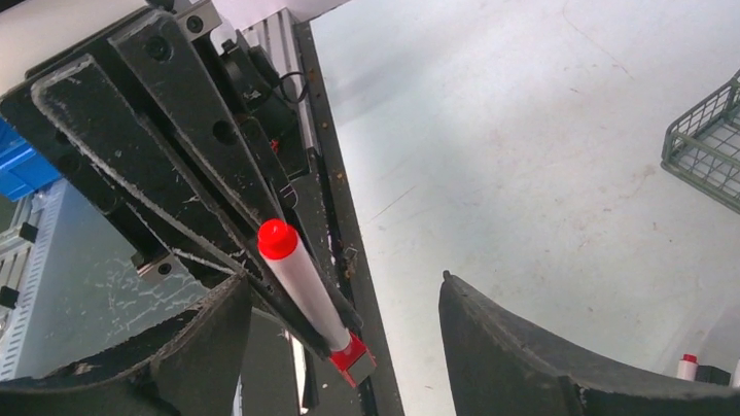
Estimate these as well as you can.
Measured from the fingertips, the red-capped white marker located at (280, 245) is 0.05m away.
